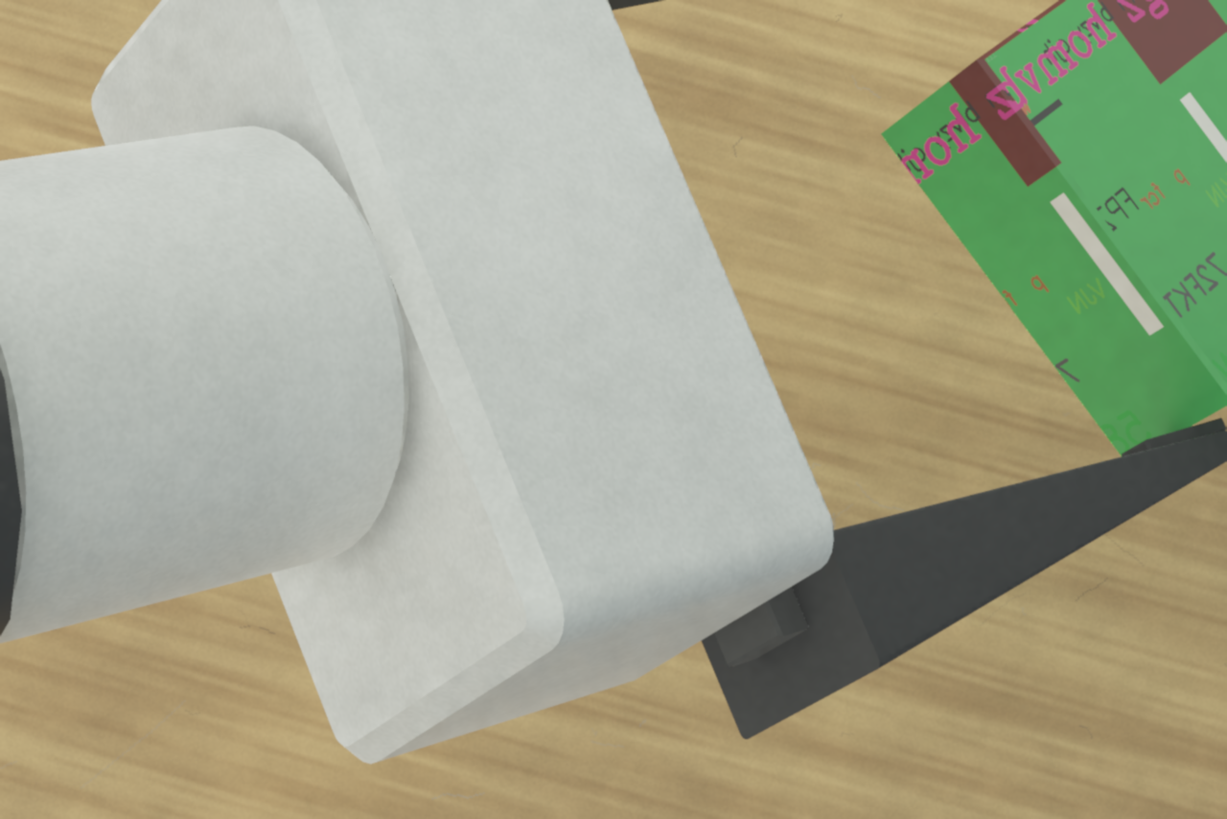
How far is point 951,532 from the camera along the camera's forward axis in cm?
41.9

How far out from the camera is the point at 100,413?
1.101 feet

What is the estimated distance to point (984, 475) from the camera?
621 millimetres

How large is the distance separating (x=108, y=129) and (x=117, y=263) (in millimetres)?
77

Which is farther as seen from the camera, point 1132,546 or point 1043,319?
point 1132,546

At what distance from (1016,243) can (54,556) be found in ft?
0.650

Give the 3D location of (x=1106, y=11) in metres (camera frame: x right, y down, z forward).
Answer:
(0.084, -0.068, 0.487)

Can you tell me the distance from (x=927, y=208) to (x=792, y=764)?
12.6cm

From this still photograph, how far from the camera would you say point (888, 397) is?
0.624 m

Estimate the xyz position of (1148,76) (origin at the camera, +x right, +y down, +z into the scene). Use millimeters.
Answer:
(91, -57, 486)

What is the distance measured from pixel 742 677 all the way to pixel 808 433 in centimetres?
20.6

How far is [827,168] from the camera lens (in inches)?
24.92

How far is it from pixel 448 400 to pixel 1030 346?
28.6 cm

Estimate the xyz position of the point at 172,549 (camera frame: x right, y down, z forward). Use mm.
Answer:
(-54, 17, 351)

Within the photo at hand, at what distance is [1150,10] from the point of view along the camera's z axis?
493 mm

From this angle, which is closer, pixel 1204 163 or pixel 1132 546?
pixel 1204 163

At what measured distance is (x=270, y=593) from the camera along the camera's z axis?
0.617 meters

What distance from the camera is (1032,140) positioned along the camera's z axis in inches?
18.33

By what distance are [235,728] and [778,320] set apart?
0.482 ft

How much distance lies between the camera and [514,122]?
0.384 m

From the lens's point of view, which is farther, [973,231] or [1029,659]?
[1029,659]
